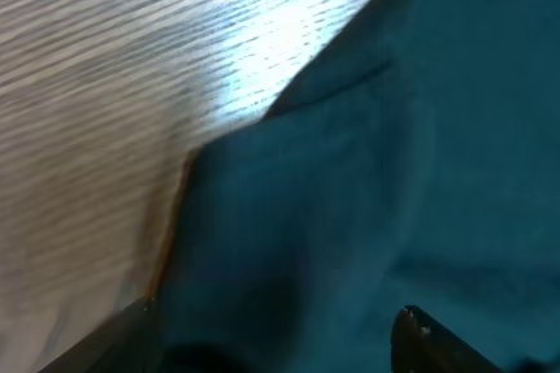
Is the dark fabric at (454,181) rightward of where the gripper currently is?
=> Yes
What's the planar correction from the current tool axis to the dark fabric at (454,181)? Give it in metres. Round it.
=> Right by 0.08 metres; down by 0.02 metres
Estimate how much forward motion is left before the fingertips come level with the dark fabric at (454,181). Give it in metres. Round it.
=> 0.11 metres
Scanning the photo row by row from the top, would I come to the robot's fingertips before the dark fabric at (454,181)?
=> No
